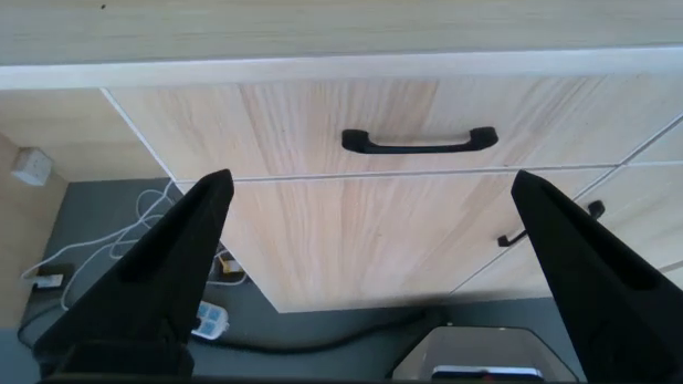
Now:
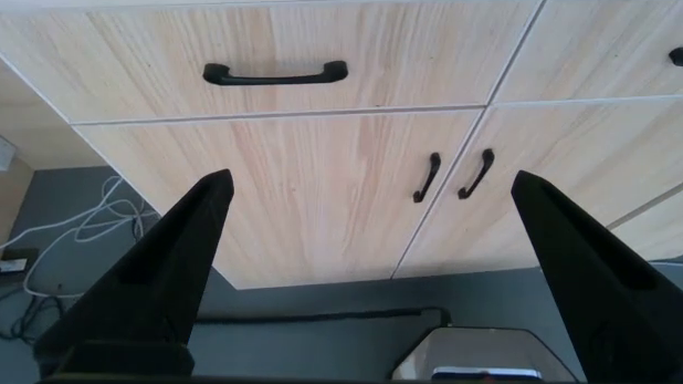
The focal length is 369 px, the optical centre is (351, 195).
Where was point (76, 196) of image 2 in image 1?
[111, 210]
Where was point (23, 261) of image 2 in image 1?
[60, 277]
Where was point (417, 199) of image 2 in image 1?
[503, 243]
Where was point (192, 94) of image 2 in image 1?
[317, 156]
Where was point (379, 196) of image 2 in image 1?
[463, 240]
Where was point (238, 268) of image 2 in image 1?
[290, 297]
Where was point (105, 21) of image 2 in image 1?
[255, 92]
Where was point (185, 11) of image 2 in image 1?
[347, 82]
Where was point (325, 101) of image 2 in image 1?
[453, 161]
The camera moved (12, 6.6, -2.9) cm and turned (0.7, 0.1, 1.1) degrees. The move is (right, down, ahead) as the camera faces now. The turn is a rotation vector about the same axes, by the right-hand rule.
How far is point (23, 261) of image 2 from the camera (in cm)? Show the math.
Same point in image 1: (60, 277)
Lens distortion: small
Without the rotation = (60, 277) rotated by (-0.7, -0.1, -1.1) degrees = (60, 287)
Disparity in x = 60 − 23 = 37 px
Pixels from centre = 60 − 351 = -291 px
Depth = (focal length × move right − pixels from centre × move ahead) ÷ disparity = (369 × 12 − (-291) × (-2.9)) ÷ 37 = (4428 − 843.9) ÷ 37 = 3584.1 ÷ 37 = 96.9 cm
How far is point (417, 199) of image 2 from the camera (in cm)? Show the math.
Same point in image 1: (503, 243)
Lens distortion: small
Without the rotation = (503, 243) rotated by (-0.7, -0.1, -1.1) degrees = (503, 245)
Disparity in x = 503 − 417 = 86 px
Pixels from centre = 503 − 351 = 152 px
Depth = (focal length × move right − pixels from centre × move ahead) ÷ disparity = (369 × 12 − 152 × (-2.9)) ÷ 86 = (4428 − (-440.8)) ÷ 86 = 4868.8 ÷ 86 = 56.6 cm
